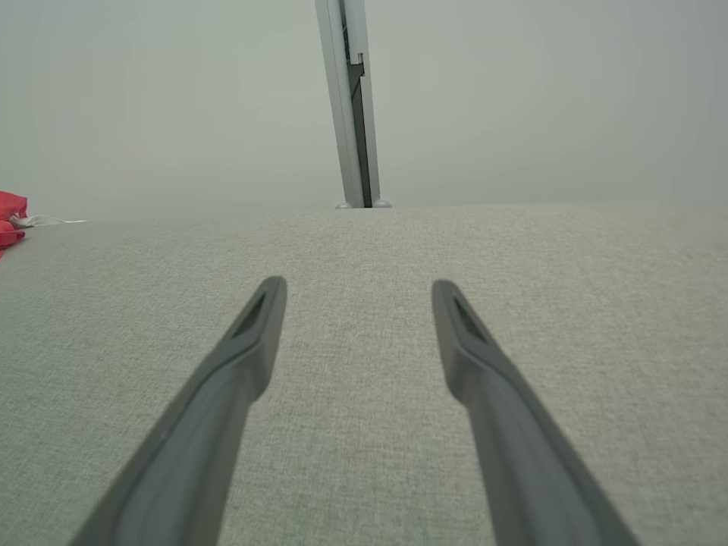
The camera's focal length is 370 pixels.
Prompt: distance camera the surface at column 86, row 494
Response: 0.176 m

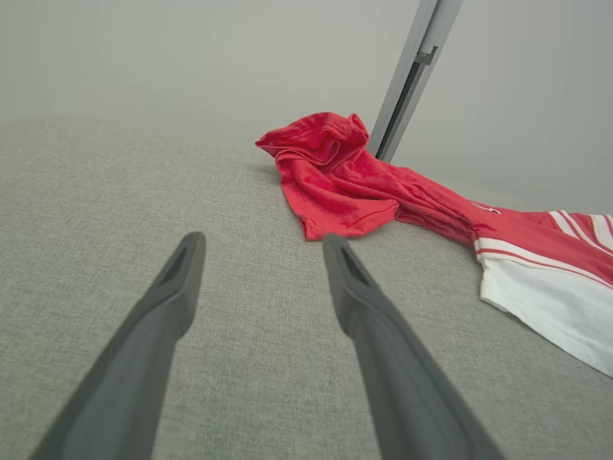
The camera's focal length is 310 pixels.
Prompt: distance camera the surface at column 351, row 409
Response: 0.166 m

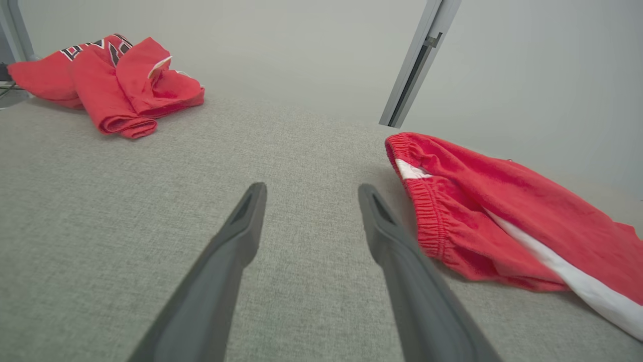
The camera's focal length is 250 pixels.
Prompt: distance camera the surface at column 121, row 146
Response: 0.226 m

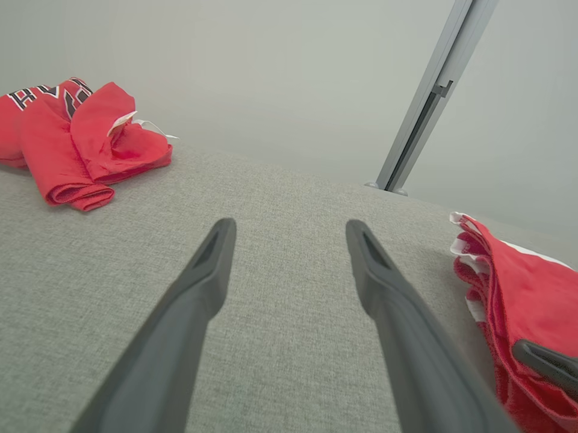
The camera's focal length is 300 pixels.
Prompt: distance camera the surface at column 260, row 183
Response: 0.344 m

